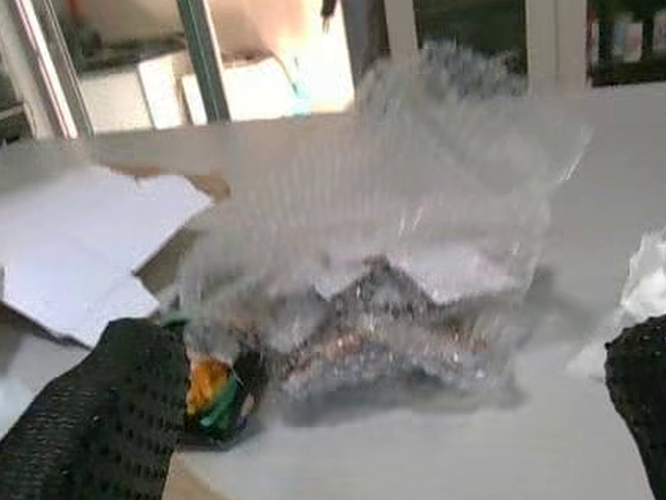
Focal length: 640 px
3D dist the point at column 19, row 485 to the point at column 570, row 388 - 0.192 m
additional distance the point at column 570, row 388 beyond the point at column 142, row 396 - 0.135 m
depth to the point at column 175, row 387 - 0.090 m
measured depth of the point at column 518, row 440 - 0.196 m
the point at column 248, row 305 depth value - 0.237 m
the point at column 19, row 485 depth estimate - 0.060 m
